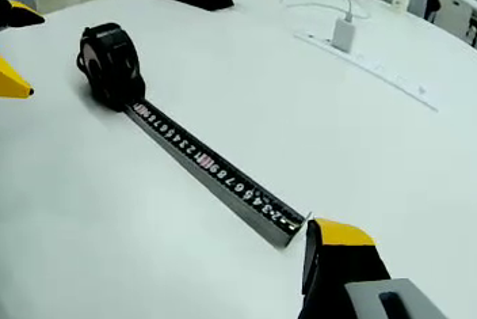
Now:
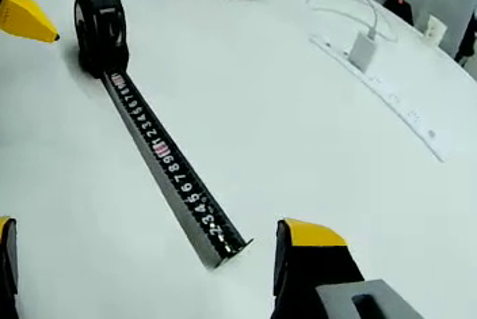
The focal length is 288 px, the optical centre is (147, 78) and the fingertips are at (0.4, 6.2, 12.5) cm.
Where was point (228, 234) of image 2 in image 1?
[288, 215]
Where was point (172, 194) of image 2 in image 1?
[230, 197]
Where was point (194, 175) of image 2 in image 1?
[242, 175]
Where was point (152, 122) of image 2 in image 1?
[188, 140]
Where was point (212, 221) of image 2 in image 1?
[270, 209]
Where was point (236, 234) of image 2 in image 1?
[294, 213]
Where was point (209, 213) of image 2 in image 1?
[266, 203]
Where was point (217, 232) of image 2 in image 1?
[278, 217]
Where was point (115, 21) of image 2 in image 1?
[130, 54]
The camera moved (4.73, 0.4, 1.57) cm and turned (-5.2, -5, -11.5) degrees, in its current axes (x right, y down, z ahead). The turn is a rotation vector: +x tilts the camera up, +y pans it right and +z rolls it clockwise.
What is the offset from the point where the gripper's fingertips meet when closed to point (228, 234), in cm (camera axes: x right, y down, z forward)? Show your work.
Same point in image 1: (288, 215)
Lens distortion: too large to triangulate
Depth by eye: about 16.8 cm
Right of the camera: about 5.4 cm
Down from the camera: about 10.4 cm
From the fingertips = (right, down, depth) - fingertips = (5.4, 10.4, 16.8) - (0.4, 6.2, 12.5) = (5.0, 4.2, 4.3) cm
Would the fingertips close on that exact spot? no
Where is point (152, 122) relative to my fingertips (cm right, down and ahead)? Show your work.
Same point in image 1: (188, 140)
Lens distortion: small
Corrected for the turn = (188, 140) rotated by (5.2, 5, 11.5) degrees = (202, 123)
Parallax in x = 202 - 152 = 50 px
Pixels from centre = 202 - 147 = 55 px
Depth = (focal length * move right - pixels from centre * move ahead) / parallax = (288 * 4.73 - 55 * 1.57) / 50 = (1362.24 - 86.35) / 50 = 1275.89 / 50 = 25.5 cm
Right of the camera = (x - centre x) * depth / focal length = (152 - 147) * 25.5 / 288 = 0.4 cm
Down from the camera = (y - centre y) * depth / focal length = (122 - 78) * 25.5 / 288 = 3.9 cm
From the fingertips = (right, down, depth) - fingertips = (0.4, 3.9, 25.5) - (0.4, 6.2, 12.5) = (0.0, -2.3, 13.0) cm
Would the fingertips close on that exact spot? no
